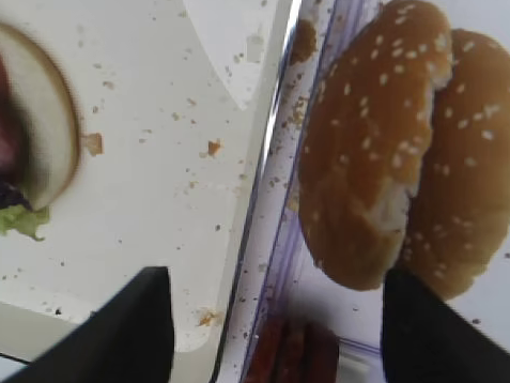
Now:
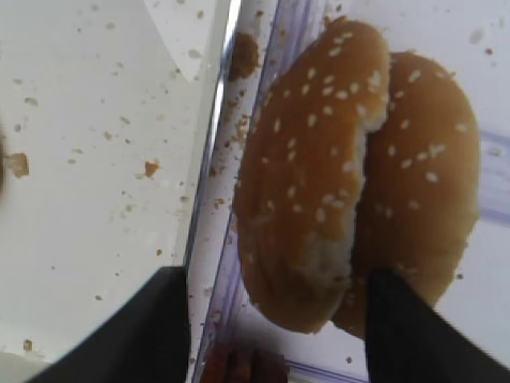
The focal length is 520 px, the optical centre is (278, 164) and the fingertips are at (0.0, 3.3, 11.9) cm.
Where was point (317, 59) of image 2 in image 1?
[382, 28]
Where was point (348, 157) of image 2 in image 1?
[420, 108]
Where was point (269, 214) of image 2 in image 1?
[342, 167]
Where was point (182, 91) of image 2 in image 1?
[244, 73]
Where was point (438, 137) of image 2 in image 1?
[493, 99]
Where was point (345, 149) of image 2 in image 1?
[418, 100]
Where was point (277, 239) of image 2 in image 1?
[350, 188]
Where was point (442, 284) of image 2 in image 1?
[495, 239]
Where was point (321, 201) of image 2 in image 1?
[397, 148]
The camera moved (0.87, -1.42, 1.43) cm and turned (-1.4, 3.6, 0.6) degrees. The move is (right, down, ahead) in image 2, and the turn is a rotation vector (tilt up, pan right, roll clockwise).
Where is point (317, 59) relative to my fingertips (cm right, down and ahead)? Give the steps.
Same point in image 1: (382, 28)
Lens distortion: small
With the camera's turn undone = (382, 28) rotated by (1.4, -3.6, -0.6) degrees = (347, 15)
Disparity in y = 15 - 59 = -44 px
Pixels from centre = 15 - 164 = -149 px
Depth = (focal length * move down - pixels from centre * move ahead) / disparity = (520 * (-1.42) - (-149) * 1.43) / (-44) = (-738.4 - (-213.07)) / (-44) = -525.33 / (-44) = 11.9 cm
Right of the camera = (x - centre x) * depth / focal length = (317 - 278) * 11.9 / 520 = 0.9 cm
Down from the camera = (y - centre y) * depth / focal length = (59 - 164) * 11.9 / 520 = -2.4 cm
From the fingertips = (right, down, depth) - fingertips = (0.9, -2.4, 11.9) - (0.0, 3.3, 11.9) = (0.9, -5.7, 0.0) cm
If I closed now, would that point be between the fingertips? no
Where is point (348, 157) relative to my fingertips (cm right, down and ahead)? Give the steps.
Same point in image 1: (420, 108)
Lens distortion: small
With the camera's turn undone = (420, 108) rotated by (1.4, -3.6, -0.6) degrees = (385, 95)
Disparity in y = 95 - 157 = -62 px
Pixels from centre = 95 - 164 = -69 px
Depth = (focal length * move down - pixels from centre * move ahead) / disparity = (520 * (-1.42) - (-69) * 1.43) / (-62) = (-738.4 - (-98.67)) / (-62) = -639.73 / (-62) = 10.3 cm
Right of the camera = (x - centre x) * depth / focal length = (348 - 278) * 10.3 / 520 = 1.4 cm
Down from the camera = (y - centre y) * depth / focal length = (157 - 164) * 10.3 / 520 = -0.1 cm
From the fingertips = (right, down, depth) - fingertips = (1.4, -0.1, 10.3) - (0.0, 3.3, 11.9) = (1.4, -3.4, -1.6) cm
If I closed now, would that point be between the fingertips? no
